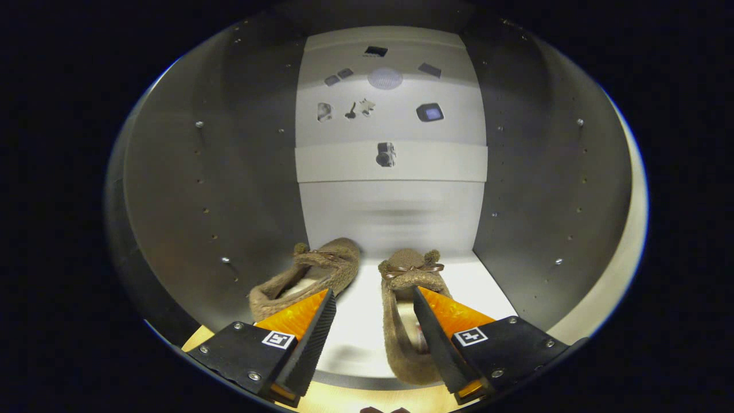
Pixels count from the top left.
Give the depth of the spot at (406, 107) relative to the camera.
Roughly 26.2 cm

Give the depth of the spot at (397, 193) relative to the camera.
Roughly 31.0 cm

Give the depth of the spot at (338, 195) relative to the camera.
Roughly 32.2 cm

Give the depth of the spot at (444, 104) relative to the camera.
Roughly 25.1 cm

Give the depth of the spot at (266, 188) relative to the camera.
Roughly 22.6 cm

